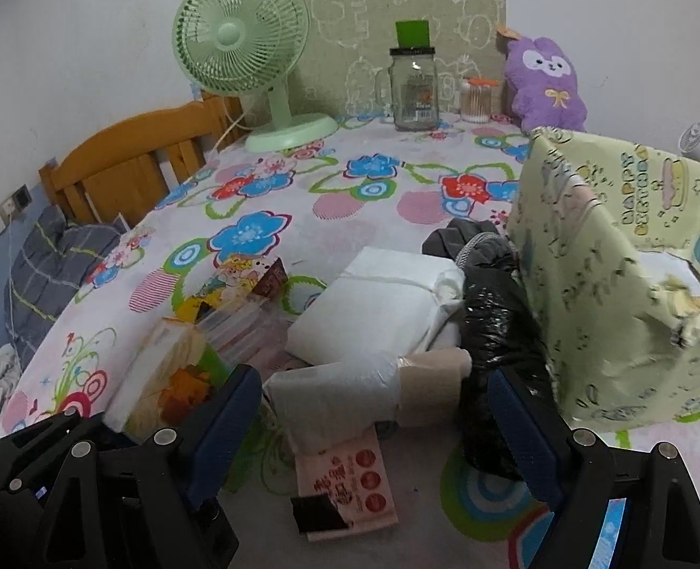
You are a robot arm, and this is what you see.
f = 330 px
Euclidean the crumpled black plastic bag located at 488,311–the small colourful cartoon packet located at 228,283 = 164 mm.
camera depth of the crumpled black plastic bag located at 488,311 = 141 mm.
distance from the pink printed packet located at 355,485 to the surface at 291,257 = 187 mm.
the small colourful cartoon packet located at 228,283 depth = 213 mm.
